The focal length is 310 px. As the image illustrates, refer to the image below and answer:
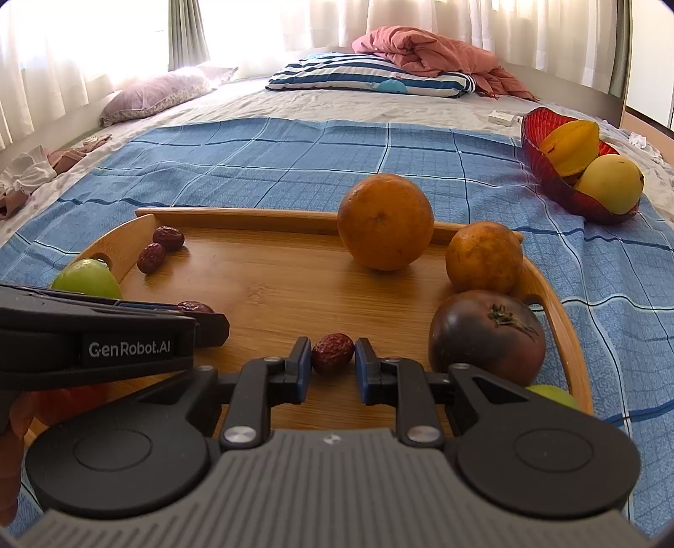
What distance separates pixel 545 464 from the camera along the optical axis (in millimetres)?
40

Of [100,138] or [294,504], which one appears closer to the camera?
[294,504]

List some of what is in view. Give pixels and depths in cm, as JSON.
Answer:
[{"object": "date", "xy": [333, 353], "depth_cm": 14.5}]

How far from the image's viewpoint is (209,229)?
0.274 m

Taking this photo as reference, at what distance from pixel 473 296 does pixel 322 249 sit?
0.130m

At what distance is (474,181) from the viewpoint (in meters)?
0.348

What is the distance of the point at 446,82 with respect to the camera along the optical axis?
799mm

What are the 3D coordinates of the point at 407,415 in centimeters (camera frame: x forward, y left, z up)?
(6.4, -1.7, -3.3)

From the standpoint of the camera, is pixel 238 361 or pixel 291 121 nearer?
pixel 238 361

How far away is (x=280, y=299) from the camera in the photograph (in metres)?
0.208

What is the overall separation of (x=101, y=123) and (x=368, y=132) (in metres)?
1.286

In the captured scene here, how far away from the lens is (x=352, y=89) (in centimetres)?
90.5

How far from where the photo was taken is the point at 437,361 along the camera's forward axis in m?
0.143

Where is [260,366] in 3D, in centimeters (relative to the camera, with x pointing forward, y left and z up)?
(8.8, 2.1, -2.9)

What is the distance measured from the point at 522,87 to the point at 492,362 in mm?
1411

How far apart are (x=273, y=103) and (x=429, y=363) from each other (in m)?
0.852

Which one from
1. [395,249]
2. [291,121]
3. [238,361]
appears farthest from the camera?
[291,121]

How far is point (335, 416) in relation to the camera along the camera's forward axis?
146 millimetres
